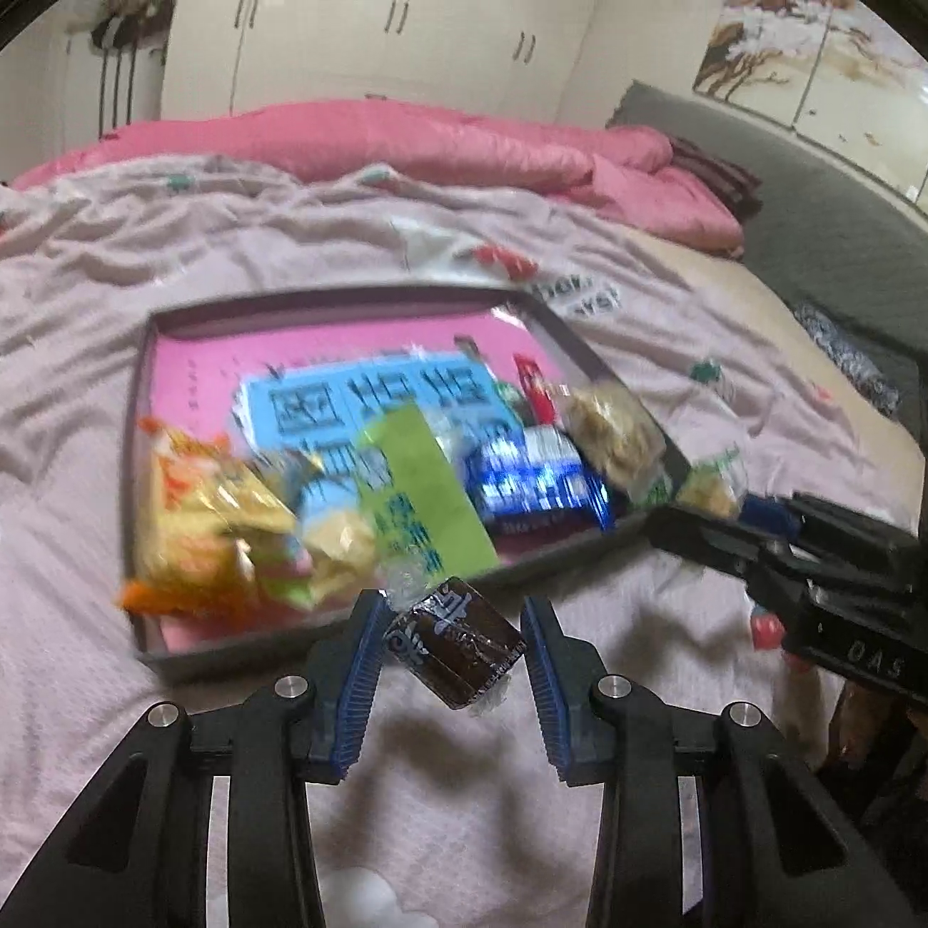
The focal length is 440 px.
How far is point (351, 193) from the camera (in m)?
0.442
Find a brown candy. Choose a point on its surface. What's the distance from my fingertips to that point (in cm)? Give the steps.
Where the fingertips would meet: pixel (457, 603), depth ≈ 13.1 cm
Brown candy: pixel (455, 644), depth ≈ 10.5 cm
Ahead = object depth - fingertip depth = 10.5 - 13.1 = -2.6 cm
Right of the fingertips ≈ -0.1 cm
Down from the fingertips ≈ 0.4 cm
Distance = sqrt(ahead^2 + right^2 + down^2) = sqrt((-2.6)^2 + (-0.1)^2 + 0.4^2) = 2.6 cm
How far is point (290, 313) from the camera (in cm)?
27.6
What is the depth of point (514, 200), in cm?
52.5
